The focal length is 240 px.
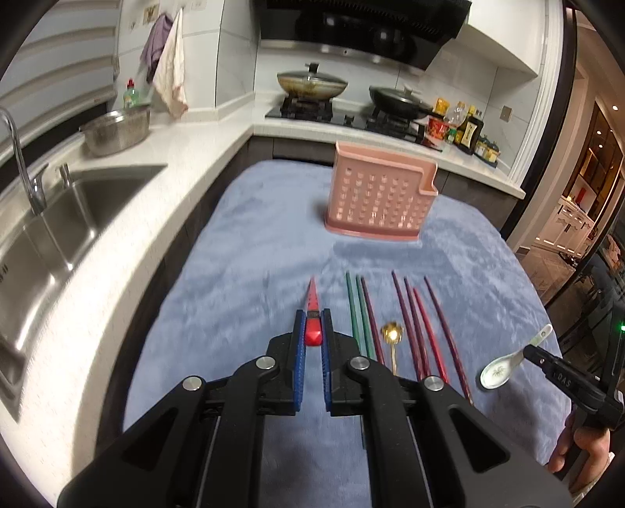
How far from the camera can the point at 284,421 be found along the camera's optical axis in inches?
7.65

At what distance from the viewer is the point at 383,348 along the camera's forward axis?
26.8cm

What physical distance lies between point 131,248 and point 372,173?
0.367m

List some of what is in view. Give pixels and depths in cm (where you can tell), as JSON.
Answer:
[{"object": "metal pot", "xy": [116, 130]}, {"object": "stove", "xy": [344, 113]}, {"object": "small gold spoon", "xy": [391, 335], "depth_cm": 27.2}, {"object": "blue cloth", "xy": [254, 254], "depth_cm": 35.3}, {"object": "red chopstick", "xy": [313, 308]}, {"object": "pink perforated utensil holder", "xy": [381, 195], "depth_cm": 36.9}]

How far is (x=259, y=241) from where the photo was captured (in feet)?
1.236

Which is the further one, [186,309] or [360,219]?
[360,219]

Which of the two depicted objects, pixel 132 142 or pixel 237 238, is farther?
pixel 132 142

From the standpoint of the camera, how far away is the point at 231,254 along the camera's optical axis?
348 millimetres

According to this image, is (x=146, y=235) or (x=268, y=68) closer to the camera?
(x=146, y=235)

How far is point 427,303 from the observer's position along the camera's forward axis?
0.324 m

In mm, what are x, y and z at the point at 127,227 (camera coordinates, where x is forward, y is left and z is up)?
(286, 284, 40)

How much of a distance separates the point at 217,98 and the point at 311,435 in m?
0.945

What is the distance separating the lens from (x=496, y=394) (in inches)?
8.42

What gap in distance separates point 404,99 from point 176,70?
90.0 cm

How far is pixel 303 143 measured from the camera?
79.6cm

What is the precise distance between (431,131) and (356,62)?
0.572 m

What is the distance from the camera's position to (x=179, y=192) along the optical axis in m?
0.368

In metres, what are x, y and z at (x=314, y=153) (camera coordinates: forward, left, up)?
(0.822, -0.007, 0.364)
